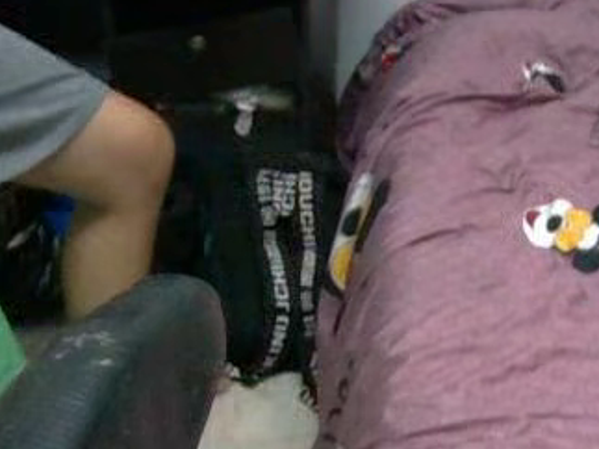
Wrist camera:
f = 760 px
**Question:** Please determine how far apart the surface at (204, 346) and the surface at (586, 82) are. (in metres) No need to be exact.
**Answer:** 1.18 metres

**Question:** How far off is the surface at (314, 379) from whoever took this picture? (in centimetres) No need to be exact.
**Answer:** 119 centimetres

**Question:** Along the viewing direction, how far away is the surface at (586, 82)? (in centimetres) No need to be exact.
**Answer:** 116 centimetres

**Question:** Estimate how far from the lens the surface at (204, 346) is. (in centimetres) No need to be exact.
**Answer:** 10 centimetres

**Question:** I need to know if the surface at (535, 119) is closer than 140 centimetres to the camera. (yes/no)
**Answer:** yes

